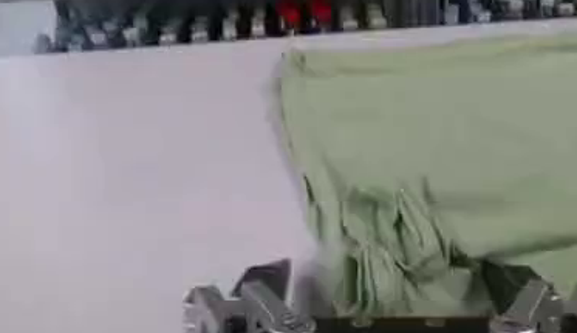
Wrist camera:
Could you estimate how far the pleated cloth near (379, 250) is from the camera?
Approximately 237 mm
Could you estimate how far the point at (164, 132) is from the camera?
Approximately 371 mm
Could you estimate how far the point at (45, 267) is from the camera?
Approximately 266 mm
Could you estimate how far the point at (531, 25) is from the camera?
Approximately 494 mm
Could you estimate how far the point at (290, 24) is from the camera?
Approximately 1218 mm
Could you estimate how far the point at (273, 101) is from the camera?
Approximately 398 mm
